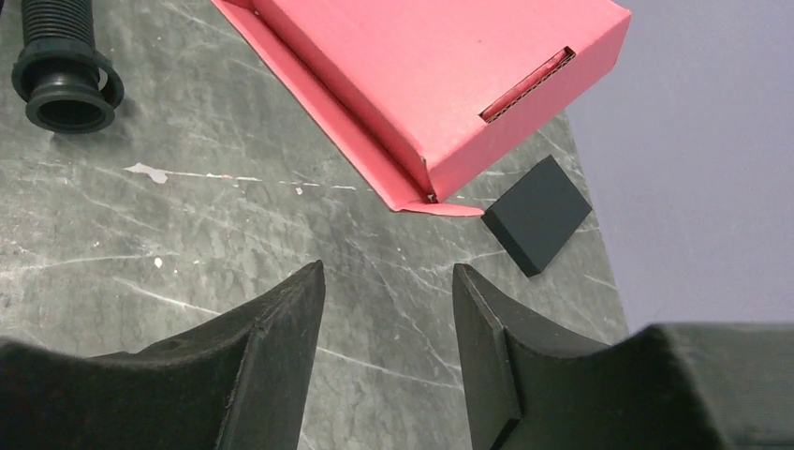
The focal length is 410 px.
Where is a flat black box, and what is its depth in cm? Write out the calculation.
Pixel: (538, 213)
Edge pixels: (512, 186), (564, 243)
Span in pixels = √((564 − 512)² + (243 − 186)²) = 77 px
True span ≈ 10.1 cm
Depth = focal length × true span / span in pixels = 410 × 10.1 / 77 = 53.8 cm
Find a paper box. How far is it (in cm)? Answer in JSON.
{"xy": [441, 84], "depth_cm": 12.2}
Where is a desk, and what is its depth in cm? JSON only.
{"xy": [186, 235], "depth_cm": 35.5}
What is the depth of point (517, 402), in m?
0.069
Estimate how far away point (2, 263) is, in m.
0.294
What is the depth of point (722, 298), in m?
0.470
